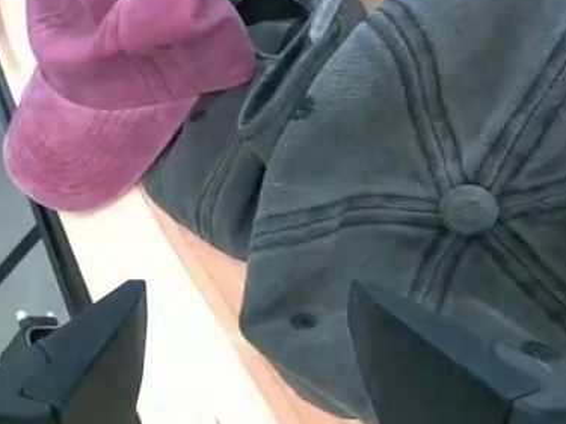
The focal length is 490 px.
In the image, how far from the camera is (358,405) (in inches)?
5.81

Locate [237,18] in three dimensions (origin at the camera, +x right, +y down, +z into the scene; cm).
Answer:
(-2.1, -8.8, 22.6)

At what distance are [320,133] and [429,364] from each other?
97 millimetres

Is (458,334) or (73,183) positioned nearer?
(458,334)

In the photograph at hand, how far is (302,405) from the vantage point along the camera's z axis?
211mm

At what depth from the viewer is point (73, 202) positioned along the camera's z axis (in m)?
0.29

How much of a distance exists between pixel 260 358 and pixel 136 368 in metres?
0.14

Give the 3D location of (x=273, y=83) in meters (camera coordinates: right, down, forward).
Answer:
(-0.004, -0.050, 0.195)

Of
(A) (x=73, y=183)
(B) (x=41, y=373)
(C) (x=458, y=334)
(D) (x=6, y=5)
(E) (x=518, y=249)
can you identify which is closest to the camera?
(B) (x=41, y=373)

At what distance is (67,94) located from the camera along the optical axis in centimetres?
26.2

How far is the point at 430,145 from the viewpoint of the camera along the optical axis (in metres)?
0.17

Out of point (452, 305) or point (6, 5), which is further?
point (6, 5)

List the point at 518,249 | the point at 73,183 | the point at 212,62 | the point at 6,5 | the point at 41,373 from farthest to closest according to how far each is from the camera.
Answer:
1. the point at 6,5
2. the point at 73,183
3. the point at 212,62
4. the point at 518,249
5. the point at 41,373

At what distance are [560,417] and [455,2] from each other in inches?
5.38

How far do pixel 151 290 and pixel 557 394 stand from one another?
0.23 metres

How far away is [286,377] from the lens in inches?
6.68

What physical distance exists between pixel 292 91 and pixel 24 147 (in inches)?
8.02

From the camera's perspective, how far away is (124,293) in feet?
0.30

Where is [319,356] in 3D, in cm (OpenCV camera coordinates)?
(1.1, 4.5, 15.4)

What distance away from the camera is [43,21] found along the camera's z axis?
25.8cm

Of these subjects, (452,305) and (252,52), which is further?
(252,52)

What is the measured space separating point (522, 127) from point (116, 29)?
0.17m

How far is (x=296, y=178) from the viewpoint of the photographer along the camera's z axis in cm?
16.4
